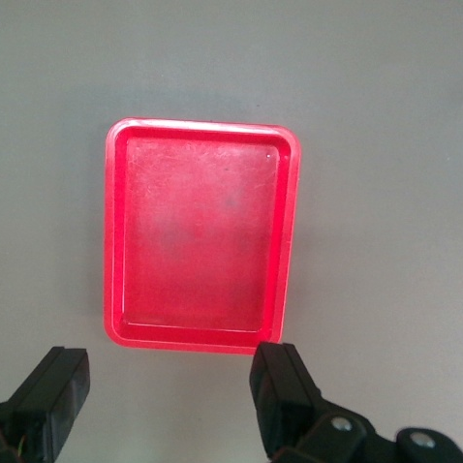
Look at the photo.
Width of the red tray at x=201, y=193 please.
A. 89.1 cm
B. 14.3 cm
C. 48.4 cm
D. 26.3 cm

D.

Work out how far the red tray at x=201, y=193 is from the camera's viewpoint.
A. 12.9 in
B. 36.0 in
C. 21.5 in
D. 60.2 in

C.

